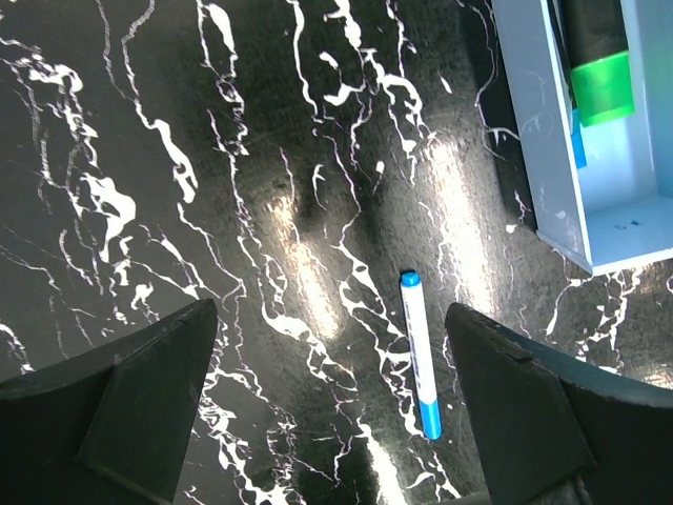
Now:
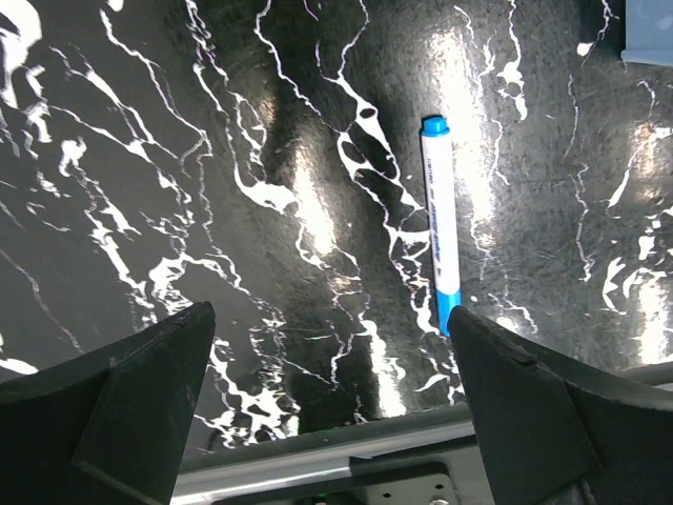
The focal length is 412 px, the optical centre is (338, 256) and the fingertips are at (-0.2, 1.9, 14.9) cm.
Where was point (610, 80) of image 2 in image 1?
[532, 248]
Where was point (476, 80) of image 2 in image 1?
[437, 248]
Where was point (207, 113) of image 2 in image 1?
[245, 267]
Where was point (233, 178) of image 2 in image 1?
[261, 312]
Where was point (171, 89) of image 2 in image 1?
[220, 252]
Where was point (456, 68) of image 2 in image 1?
[422, 240]
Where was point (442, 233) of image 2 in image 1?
[419, 355]
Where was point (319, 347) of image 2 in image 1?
[324, 447]
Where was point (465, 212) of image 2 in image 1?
[437, 339]
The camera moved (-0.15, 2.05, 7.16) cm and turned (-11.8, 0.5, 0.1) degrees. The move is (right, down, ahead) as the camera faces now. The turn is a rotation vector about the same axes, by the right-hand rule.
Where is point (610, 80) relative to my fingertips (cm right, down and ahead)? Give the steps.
Match in image 1: (532, 248)
Lens distortion: small
Without the rotation = (532, 248) rotated by (11.8, -0.5, -0.1) degrees = (532, 161)
Parallax in y = 161 - 80 = 81 px
Pixels from centre = 161 - 256 = -95 px
Depth = (focal length · move down - pixels from centre · move ahead) / parallax = (412 · 2.05 - (-95) · 7.16) / 81 = (844.6 - (-680.2)) / 81 = 1524.8 / 81 = 18.8 cm
Right of the camera ≈ 12.6 cm
Down from the camera ≈ -8.2 cm
From the fingertips = (right, down, depth) - fingertips = (12.6, -8.2, 18.8) - (-0.2, 1.9, 14.9) = (12.8, -10.1, 3.9) cm
Between the fingers? no
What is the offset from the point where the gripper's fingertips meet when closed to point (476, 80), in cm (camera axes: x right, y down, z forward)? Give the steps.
Match in image 1: (437, 248)
Lens distortion: small
Without the rotation = (437, 248) rotated by (11.8, -0.5, -0.1) degrees = (436, 161)
Parallax in y = 161 - 80 = 81 px
Pixels from centre = 161 - 256 = -95 px
Depth = (focal length · move down - pixels from centre · move ahead) / parallax = (412 · 2.05 - (-95) · 7.16) / 81 = (844.6 - (-680.2)) / 81 = 1524.8 / 81 = 18.8 cm
Right of the camera = (x - centre x) · depth / focal length = (476 - 338) · 18.8 / 412 = 6.3 cm
Down from the camera = (y - centre y) · depth / focal length = (80 - 256) · 18.8 / 412 = -8.0 cm
From the fingertips = (right, down, depth) - fingertips = (6.3, -8.0, 18.8) - (-0.2, 1.9, 14.9) = (6.5, -9.9, 3.9) cm
Between the fingers? no
